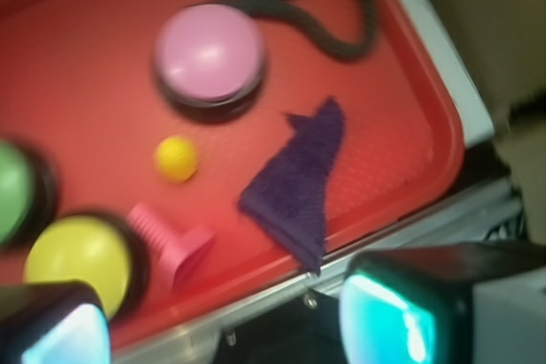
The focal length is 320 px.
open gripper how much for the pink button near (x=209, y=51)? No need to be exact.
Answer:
8 centimeters
